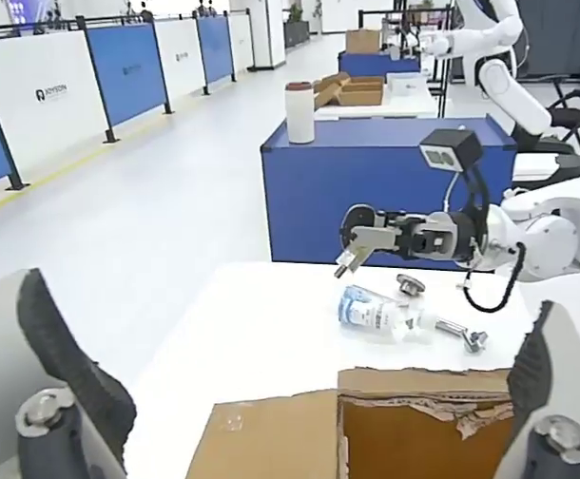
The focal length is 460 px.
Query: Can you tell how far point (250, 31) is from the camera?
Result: 21.6 ft
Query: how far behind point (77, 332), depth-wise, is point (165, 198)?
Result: 4.4 ft
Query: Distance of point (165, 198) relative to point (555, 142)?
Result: 8.0 ft
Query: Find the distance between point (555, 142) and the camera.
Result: 8.2 ft
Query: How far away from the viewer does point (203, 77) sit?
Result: 20.1 ft
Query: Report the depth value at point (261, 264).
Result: 3.1 ft
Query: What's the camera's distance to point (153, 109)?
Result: 18.1 ft
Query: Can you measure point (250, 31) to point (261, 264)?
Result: 20.9 ft
